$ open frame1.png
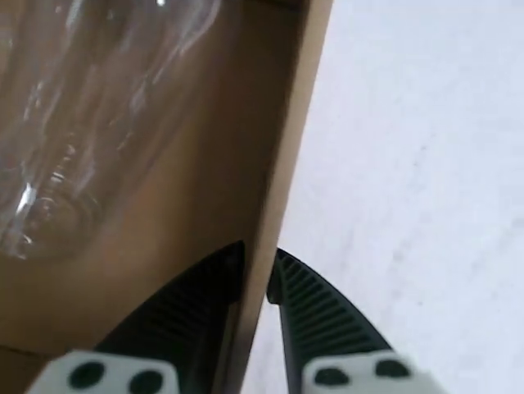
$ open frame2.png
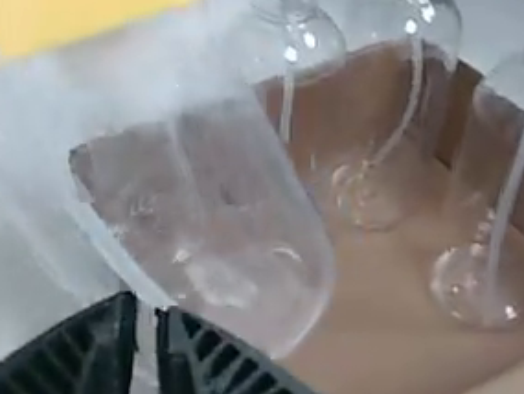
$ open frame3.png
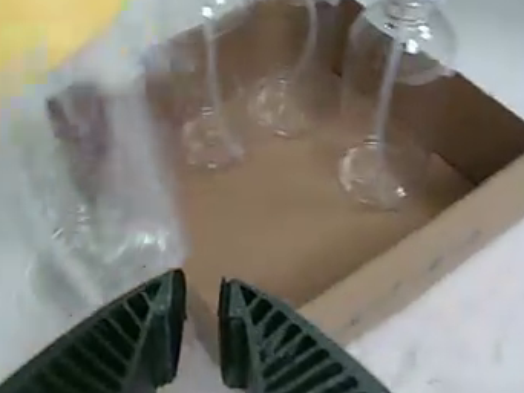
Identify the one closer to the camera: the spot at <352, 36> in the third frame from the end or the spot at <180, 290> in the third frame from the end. the spot at <180, 290> in the third frame from the end
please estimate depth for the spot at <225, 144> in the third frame 37.2 centimetres
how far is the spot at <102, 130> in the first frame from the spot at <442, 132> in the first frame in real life 14.7 centimetres
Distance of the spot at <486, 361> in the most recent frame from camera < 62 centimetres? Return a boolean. true
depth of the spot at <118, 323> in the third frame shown 11.8 centimetres
